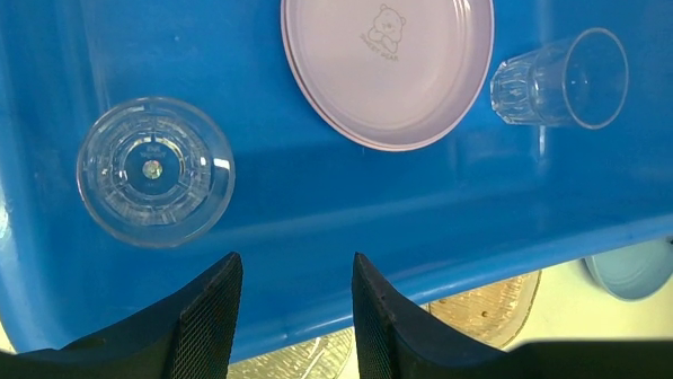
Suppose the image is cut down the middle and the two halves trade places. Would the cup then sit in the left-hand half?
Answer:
Yes.
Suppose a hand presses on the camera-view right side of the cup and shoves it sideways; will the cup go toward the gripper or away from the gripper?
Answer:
Toward the gripper.
